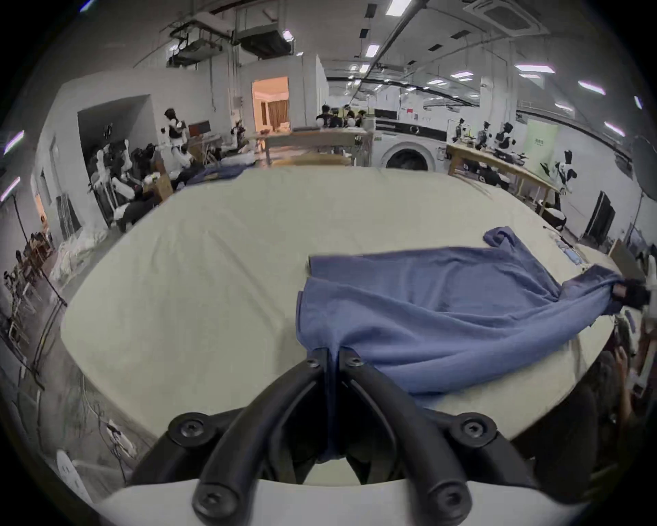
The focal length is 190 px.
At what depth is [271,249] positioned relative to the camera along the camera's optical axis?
0.372m

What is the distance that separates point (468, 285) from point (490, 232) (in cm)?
29.8

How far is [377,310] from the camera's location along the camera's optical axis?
196mm

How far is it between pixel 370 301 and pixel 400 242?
24.1cm

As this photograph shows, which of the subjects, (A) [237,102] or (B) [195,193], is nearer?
(B) [195,193]

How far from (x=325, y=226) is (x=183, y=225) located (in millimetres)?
413

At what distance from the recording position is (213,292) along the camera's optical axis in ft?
0.925

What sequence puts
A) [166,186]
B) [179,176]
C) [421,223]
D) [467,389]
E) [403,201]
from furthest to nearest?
[179,176]
[166,186]
[403,201]
[421,223]
[467,389]

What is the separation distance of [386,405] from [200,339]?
25.9 cm

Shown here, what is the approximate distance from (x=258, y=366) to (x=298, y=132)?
1526 millimetres

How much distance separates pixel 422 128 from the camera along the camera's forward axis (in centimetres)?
108.1

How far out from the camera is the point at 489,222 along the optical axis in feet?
1.648

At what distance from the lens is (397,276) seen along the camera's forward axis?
0.297 metres

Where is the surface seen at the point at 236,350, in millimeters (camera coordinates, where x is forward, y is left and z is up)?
(215, 116, -111)

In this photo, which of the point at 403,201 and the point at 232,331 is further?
the point at 403,201

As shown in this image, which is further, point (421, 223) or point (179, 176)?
point (179, 176)

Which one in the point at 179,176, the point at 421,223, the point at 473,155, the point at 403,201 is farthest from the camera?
the point at 179,176

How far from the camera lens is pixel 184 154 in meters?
2.447

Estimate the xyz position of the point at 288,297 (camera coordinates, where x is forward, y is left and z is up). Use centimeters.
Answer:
(28.6, 6.1, -5.1)

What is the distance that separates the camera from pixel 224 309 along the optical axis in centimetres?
26.0

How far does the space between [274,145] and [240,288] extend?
1.499 metres

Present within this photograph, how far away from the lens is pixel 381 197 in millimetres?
595

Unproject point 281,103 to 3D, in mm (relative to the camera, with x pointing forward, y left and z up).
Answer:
(4456, 1419, 4818)
